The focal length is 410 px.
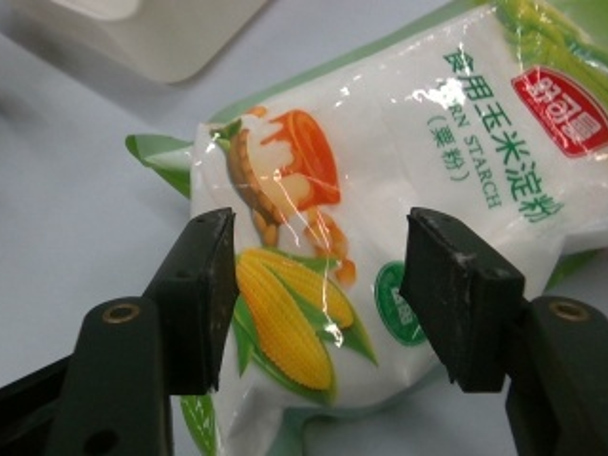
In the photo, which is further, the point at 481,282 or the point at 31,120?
the point at 31,120

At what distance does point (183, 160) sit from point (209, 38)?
3.62 inches

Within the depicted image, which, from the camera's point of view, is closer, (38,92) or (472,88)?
(472,88)

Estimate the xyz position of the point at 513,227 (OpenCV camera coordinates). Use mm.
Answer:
(65, 0, 129)

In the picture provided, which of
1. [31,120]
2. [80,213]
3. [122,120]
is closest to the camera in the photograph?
[80,213]

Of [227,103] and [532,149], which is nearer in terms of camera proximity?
[532,149]

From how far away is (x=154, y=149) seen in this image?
160 millimetres

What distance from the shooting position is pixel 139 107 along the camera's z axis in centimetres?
22.6

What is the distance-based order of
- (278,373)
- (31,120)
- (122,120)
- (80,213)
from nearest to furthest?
(278,373) → (80,213) → (122,120) → (31,120)

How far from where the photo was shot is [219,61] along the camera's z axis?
0.227 metres

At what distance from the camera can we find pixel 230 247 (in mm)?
92

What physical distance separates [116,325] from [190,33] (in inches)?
6.92

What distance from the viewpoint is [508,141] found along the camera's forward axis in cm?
13.7

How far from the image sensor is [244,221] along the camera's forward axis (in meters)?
0.126

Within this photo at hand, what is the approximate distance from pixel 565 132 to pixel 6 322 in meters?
0.238

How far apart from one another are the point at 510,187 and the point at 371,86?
5.7 cm

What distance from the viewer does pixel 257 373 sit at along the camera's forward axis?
0.367ft

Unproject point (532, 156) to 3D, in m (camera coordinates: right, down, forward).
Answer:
(0.075, -0.023, 0.136)

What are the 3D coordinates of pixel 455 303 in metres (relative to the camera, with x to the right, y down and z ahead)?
(0.028, 0.014, 0.077)

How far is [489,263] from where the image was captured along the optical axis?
0.074 m

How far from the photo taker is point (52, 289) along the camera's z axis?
185 millimetres

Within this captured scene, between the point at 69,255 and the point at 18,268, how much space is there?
0.029 metres

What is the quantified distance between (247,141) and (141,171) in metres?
0.092
